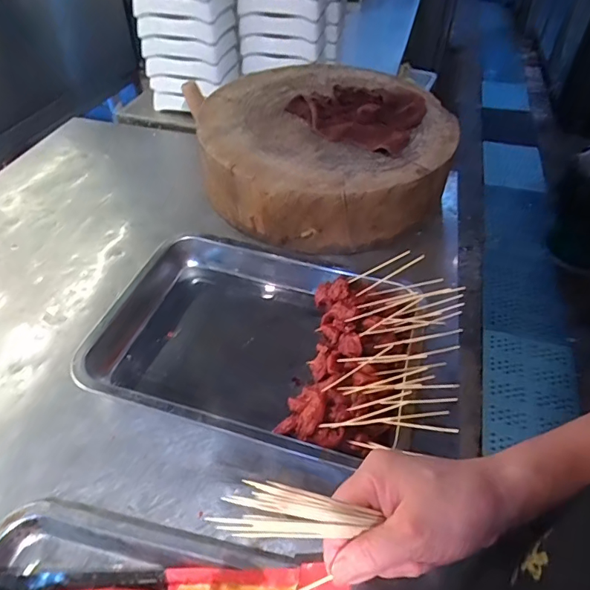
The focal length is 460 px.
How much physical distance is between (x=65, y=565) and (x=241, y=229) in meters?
0.45

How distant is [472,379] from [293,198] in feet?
3.26

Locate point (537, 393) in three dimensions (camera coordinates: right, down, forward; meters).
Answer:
(0.705, 0.286, 1.326)

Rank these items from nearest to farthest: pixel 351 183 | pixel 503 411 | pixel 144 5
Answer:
pixel 351 183 < pixel 144 5 < pixel 503 411

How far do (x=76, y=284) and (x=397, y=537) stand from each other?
51.2 cm

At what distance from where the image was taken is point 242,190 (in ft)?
2.04

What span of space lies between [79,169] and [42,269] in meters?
0.28

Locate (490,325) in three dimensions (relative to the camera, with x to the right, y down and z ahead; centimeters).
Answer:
(62.9, 9.7, 146.7)

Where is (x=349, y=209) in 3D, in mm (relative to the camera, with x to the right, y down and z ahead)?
(72, -112, 600)

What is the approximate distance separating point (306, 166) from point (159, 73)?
0.44m

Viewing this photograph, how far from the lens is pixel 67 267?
62.4cm

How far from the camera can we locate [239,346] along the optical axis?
546mm

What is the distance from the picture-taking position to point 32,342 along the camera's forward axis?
1.772 ft

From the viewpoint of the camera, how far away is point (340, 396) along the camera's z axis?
0.46 metres

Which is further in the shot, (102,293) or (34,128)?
(34,128)

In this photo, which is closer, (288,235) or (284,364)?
(284,364)

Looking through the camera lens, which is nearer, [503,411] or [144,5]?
[144,5]

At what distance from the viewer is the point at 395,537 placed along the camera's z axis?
262 millimetres

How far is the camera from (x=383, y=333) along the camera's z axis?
0.52 metres

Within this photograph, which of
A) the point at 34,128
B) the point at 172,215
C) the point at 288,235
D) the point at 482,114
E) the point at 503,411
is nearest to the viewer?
the point at 288,235

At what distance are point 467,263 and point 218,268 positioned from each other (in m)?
1.24

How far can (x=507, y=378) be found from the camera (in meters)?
1.36

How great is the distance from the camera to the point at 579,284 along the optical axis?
1.56 m
